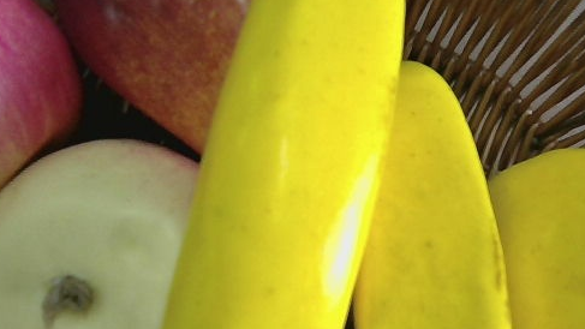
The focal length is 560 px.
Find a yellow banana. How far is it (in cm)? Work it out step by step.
Pixel: (303, 117)
Opposite edges: (195, 199), (363, 244)
Size in the image = √((363 - 195)² + (244 - 199)²) = 174 px
Physical size ≈ 3.5 cm
Distance from the camera = focal length · physical size / size in the image = 560 · 3.5 / 174 = 11.3 cm
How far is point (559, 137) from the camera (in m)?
0.209
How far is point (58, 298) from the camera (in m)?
0.139
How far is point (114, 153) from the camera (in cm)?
15.3
